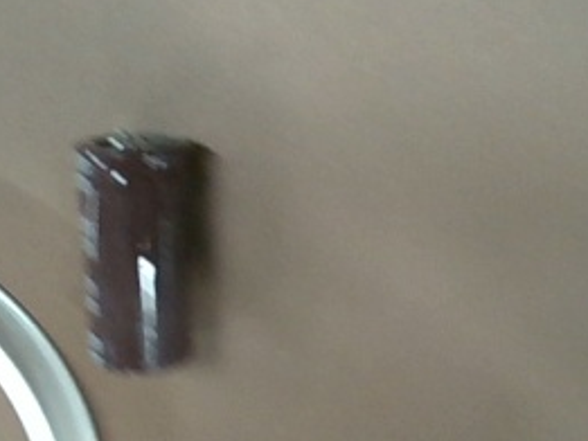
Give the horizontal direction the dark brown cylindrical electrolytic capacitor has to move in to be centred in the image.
right
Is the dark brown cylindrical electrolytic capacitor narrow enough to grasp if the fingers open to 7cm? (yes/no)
yes
